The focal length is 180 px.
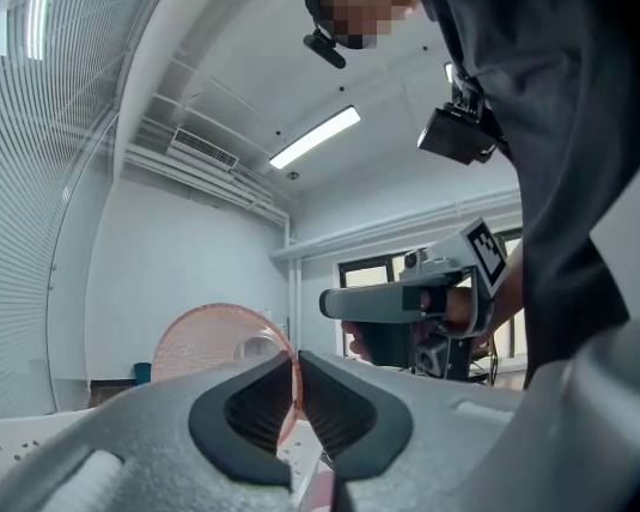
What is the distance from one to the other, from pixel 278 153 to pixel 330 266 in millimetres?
2107

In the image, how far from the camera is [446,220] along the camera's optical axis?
8.452 feet

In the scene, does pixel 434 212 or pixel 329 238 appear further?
pixel 329 238

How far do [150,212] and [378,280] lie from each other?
12.218 ft

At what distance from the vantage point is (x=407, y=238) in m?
2.862

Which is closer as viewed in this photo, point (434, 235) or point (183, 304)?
point (183, 304)

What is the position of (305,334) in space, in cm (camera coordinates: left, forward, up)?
(25.5, 326.1, -149.9)

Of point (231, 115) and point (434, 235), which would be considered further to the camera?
point (434, 235)

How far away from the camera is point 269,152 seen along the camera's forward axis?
2525mm

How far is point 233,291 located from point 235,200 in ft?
5.001

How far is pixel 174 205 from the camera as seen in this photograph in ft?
7.012

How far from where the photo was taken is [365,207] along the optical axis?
3.071 m

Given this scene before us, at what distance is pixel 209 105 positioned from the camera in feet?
5.738

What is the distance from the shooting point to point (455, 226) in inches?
98.75

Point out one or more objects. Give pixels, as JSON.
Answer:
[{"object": "cup", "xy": [213, 339]}]

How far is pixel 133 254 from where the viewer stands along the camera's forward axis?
157.1cm

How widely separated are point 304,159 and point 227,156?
130.5cm

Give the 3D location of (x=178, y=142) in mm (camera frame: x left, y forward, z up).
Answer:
(1657, 1604, 1407)
